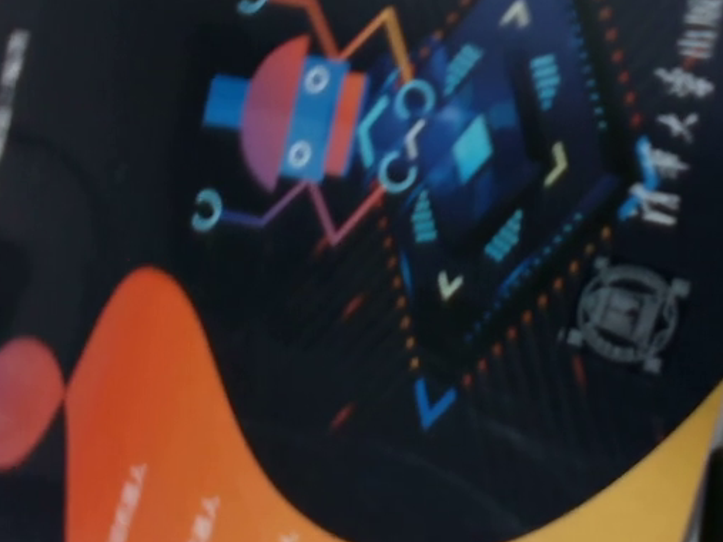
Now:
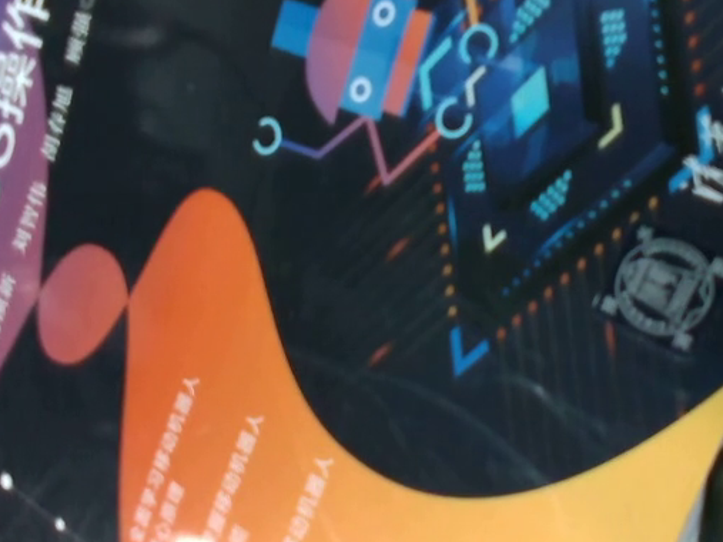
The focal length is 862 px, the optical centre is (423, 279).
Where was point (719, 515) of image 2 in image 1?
on the gripper
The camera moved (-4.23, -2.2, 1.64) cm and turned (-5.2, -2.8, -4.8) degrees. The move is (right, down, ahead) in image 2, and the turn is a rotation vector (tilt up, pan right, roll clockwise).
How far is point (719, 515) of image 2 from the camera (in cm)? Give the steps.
Match in image 1: it moves with the camera, so can't triangulate
Depth by eye ≈ 11.1 cm
